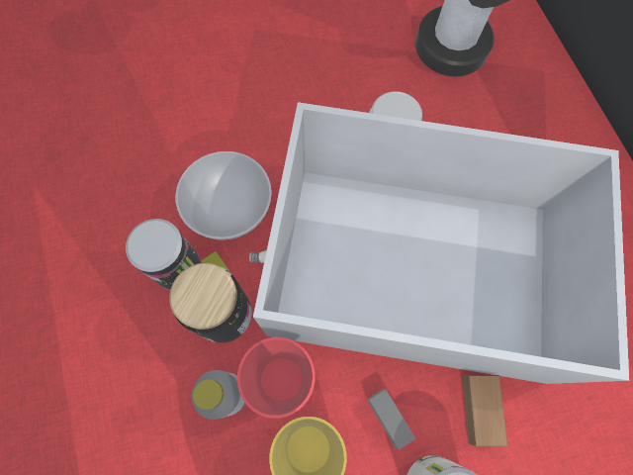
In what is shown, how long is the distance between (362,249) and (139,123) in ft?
1.33

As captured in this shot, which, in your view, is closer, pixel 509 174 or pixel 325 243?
pixel 509 174

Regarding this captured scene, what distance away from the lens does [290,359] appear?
62.2cm

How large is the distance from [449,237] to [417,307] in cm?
11.7

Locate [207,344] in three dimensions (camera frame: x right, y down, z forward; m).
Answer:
(-0.148, 0.146, 0.632)

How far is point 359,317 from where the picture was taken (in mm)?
644

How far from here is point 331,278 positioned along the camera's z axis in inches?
26.01

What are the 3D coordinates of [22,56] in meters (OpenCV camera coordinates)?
(-0.490, -0.301, 0.776)

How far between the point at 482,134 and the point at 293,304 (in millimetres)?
328

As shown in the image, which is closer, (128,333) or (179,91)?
(128,333)

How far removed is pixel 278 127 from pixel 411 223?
259mm

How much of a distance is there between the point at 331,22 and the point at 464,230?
42.8 centimetres

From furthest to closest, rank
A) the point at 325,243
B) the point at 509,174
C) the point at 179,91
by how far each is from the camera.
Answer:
the point at 179,91 → the point at 325,243 → the point at 509,174

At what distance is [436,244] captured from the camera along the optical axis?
679 millimetres

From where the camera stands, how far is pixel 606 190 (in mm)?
538

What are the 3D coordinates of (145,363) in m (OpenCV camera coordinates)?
(-0.228, 0.169, 0.623)

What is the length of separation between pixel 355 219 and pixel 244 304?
8.54 inches

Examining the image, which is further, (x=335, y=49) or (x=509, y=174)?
(x=335, y=49)

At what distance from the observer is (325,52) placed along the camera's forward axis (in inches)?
31.00

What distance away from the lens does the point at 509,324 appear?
0.64m

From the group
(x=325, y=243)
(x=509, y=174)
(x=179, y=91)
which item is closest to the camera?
(x=509, y=174)

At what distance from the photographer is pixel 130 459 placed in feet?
1.92

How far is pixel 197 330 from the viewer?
52.3 centimetres
